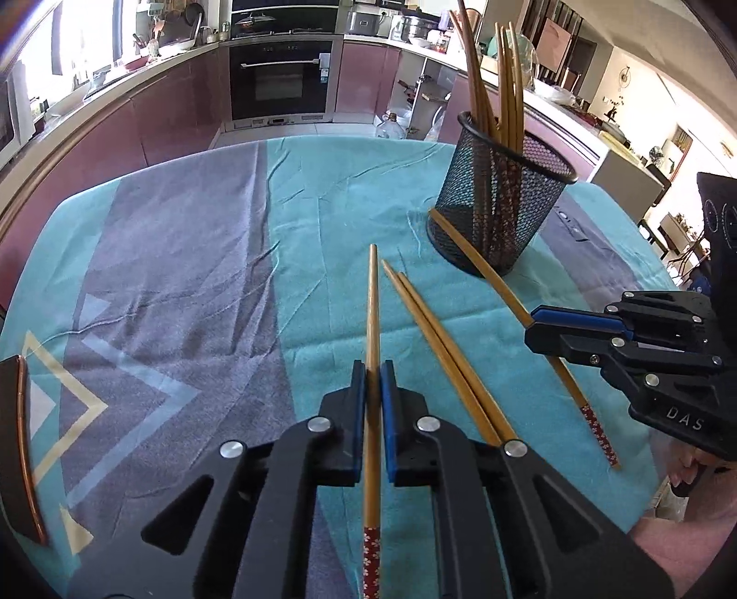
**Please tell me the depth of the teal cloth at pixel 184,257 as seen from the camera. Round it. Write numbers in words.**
seventeen centimetres

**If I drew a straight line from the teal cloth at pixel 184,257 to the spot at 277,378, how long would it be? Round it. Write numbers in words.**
eleven centimetres

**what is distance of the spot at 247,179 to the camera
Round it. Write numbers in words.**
twenty-two centimetres

